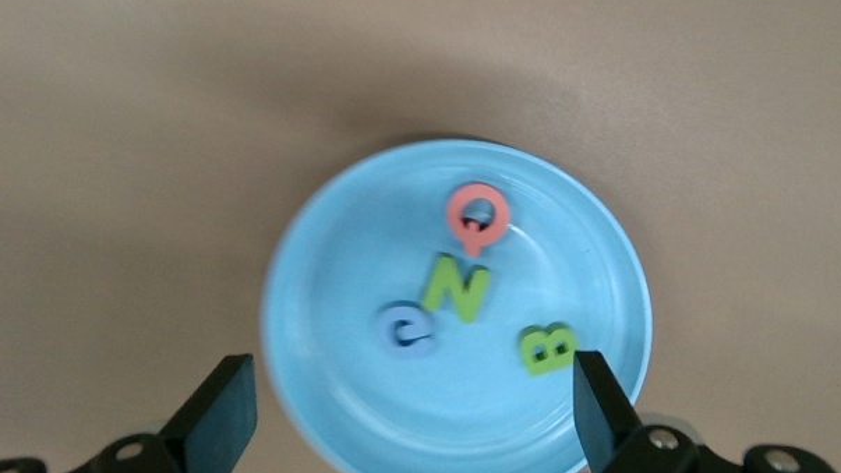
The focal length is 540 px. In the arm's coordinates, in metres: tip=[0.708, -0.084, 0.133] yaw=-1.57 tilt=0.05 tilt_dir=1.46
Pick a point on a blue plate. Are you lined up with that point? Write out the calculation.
Blue plate: at (426, 401)
Spot straight below the gripper: (439, 252)
Gap right in the picture ≈ -0.009 m
Gap up in the picture ≈ -0.086 m
Picture right, in the arm's axes = (cos(yaw), sin(yaw)) = (cos(-1.57), sin(-1.57)) = (0.001, -1.000)
Picture up, in the arm's axes = (-sin(yaw), cos(yaw)) = (1.000, 0.001)
Move = gap right × picture right + gap up × picture up = -0.009 × (0.001, -1.000) + (-0.086) × (1.000, 0.001) = (-0.086, 0.009) m
Goal = tip + move = (0.708, -0.084) + (-0.086, 0.009) = (0.622, -0.075) m
Length of the move = √((-0.086)² + 0.009²) = 0.086 m
Lined up (within 0.02 m)? 0.086 ≥ 0.02, so no
